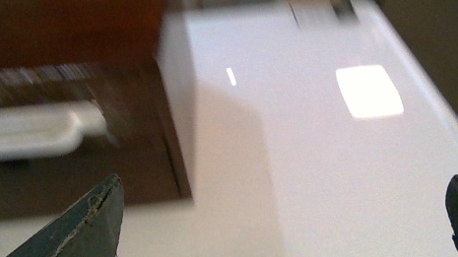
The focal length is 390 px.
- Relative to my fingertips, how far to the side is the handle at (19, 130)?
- 21.4 centimeters left
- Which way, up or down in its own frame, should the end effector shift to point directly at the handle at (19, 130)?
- Down
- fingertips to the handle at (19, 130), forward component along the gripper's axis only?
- Around 20.9 centimeters
